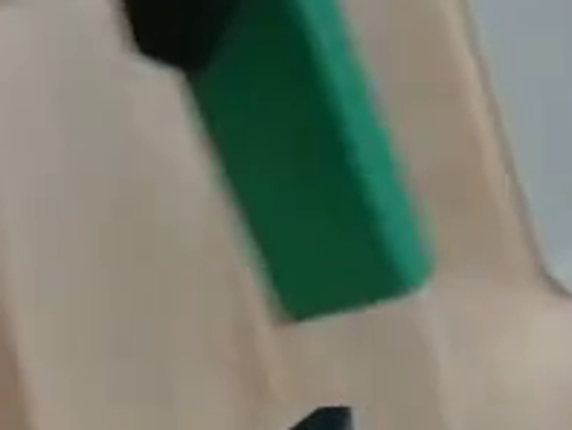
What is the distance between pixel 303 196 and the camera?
18.6 centimetres

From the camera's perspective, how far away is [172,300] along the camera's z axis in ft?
1.012

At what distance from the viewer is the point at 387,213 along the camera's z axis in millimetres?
180

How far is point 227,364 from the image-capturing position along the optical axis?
1.006 feet

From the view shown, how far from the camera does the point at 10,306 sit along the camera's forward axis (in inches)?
11.46

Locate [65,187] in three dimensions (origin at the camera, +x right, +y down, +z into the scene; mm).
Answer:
(-66, -8, 310)

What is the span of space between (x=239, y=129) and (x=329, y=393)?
153mm

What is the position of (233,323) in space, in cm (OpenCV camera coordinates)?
(-1.6, 3.6, 31.3)

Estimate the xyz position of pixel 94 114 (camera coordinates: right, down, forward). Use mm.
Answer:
(-60, -32, 323)

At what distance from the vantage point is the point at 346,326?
32.7 centimetres

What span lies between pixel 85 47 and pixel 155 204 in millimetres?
58

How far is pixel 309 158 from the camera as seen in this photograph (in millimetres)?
181

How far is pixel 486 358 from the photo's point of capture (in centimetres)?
34.2

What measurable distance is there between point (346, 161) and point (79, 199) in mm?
154

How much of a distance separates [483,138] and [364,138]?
0.704ft

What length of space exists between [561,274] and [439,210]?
0.054m

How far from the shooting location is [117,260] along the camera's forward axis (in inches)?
12.09
